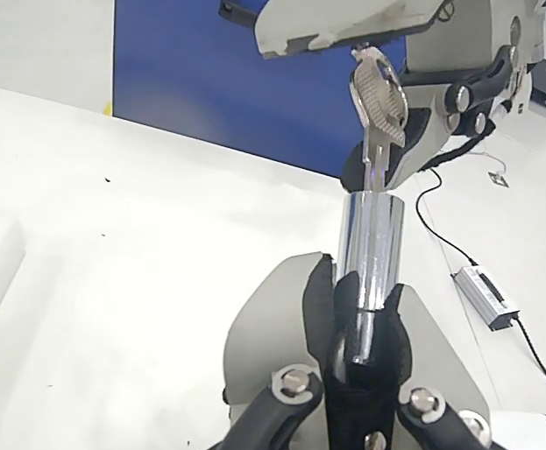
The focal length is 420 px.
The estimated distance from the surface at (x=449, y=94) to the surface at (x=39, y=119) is 56.3 cm.
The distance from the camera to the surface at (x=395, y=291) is 11.2 cm.
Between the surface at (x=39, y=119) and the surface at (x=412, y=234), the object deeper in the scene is the surface at (x=412, y=234).
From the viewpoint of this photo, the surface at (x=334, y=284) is 12.1 cm away.
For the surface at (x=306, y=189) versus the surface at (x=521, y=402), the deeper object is the surface at (x=521, y=402).
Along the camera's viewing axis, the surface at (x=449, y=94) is 16.1 cm out.
